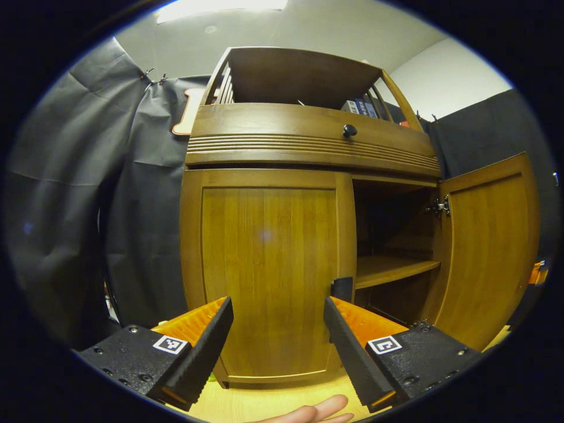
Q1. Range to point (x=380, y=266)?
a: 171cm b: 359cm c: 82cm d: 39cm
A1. d

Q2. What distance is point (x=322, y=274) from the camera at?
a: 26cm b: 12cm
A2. a

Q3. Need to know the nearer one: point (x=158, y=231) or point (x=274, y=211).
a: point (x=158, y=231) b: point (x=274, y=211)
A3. b

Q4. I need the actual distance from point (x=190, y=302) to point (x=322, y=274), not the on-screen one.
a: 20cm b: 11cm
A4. a

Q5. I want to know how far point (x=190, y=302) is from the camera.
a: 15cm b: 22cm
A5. b

